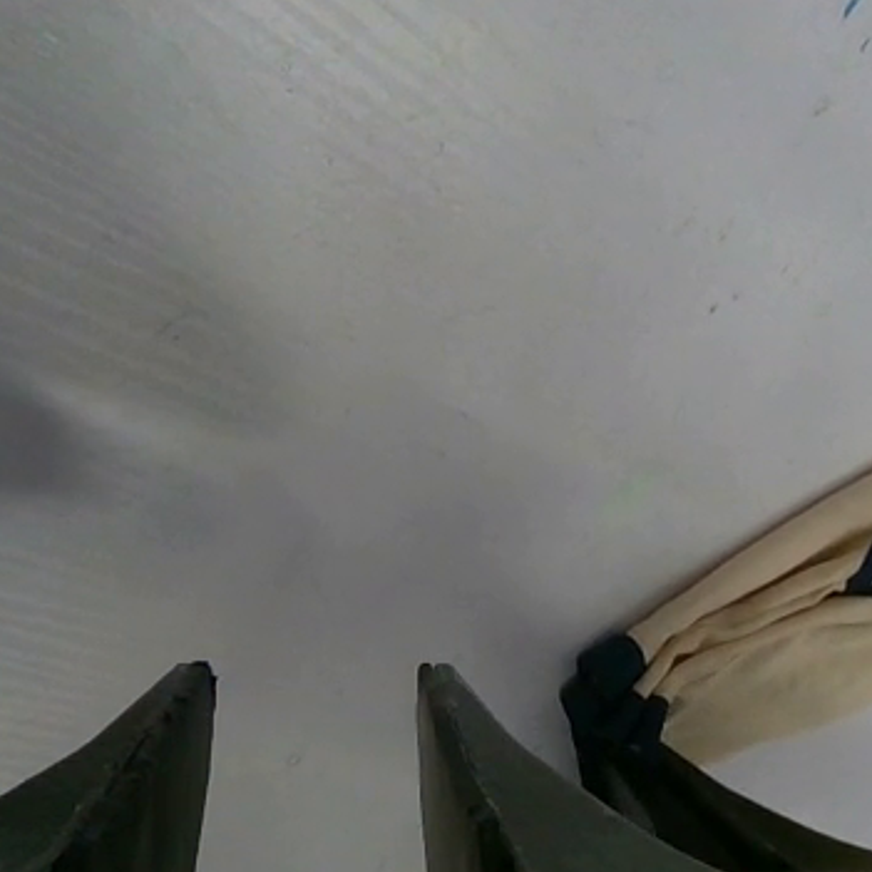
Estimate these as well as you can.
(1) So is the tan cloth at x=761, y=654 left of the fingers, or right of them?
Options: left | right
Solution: right
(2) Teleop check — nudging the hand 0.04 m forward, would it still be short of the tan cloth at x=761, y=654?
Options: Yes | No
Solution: Yes
